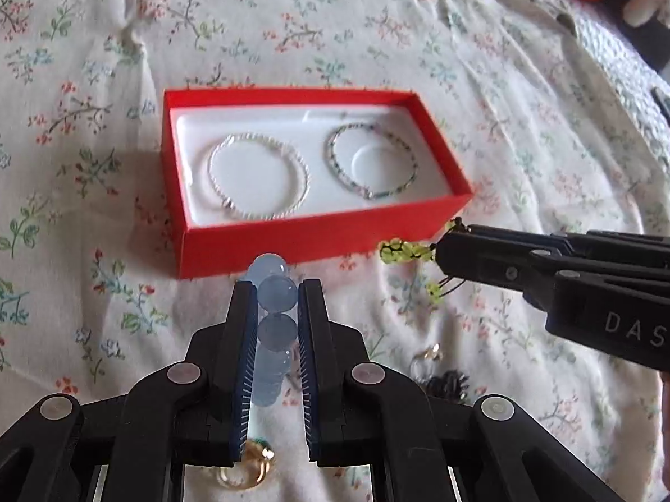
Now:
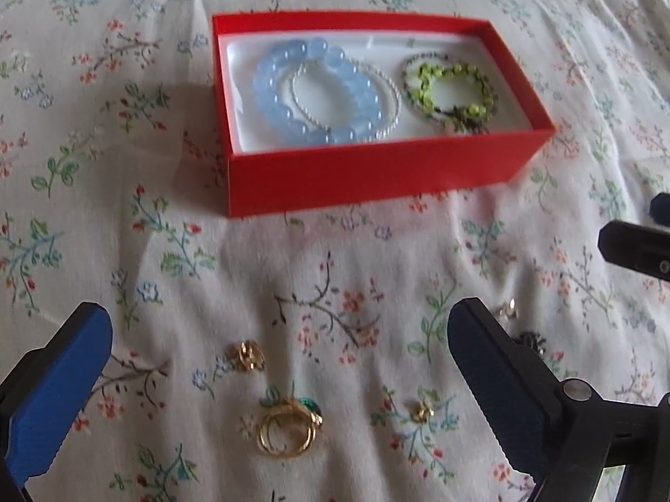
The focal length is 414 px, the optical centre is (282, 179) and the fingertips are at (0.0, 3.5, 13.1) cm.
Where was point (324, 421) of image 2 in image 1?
[274, 456]
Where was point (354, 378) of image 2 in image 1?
[297, 418]
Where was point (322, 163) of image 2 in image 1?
[260, 234]
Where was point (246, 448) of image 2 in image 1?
[208, 484]
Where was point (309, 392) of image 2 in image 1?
[259, 432]
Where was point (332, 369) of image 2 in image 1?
[278, 411]
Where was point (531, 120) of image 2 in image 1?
[450, 186]
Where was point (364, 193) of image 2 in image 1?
[298, 255]
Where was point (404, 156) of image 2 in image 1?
[333, 225]
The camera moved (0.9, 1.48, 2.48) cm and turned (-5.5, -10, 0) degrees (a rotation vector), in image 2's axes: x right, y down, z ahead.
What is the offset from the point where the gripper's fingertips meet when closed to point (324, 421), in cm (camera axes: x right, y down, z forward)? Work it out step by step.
Match in image 1: (274, 456)
Lens distortion: too large to triangulate
Depth ~ 16.4 cm
Right of the camera ~ 1.9 cm
Down from the camera ~ 11.0 cm
Offset = (right, down, depth) - fingertips = (1.9, 11.0, 16.4) - (0.0, 3.5, 13.1) = (1.9, 7.5, 3.3) cm
Between the fingers? no
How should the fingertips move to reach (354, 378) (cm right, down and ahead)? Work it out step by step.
Match in image 1: (297, 418)
Lens distortion: too large to triangulate
Depth ~ 17.7 cm
Right of the camera ~ 3.4 cm
Down from the camera ~ 9.4 cm
Offset = (right, down, depth) - fingertips = (3.4, 9.4, 17.7) - (0.0, 3.5, 13.1) = (3.4, 5.9, 4.6) cm
Between the fingers? no
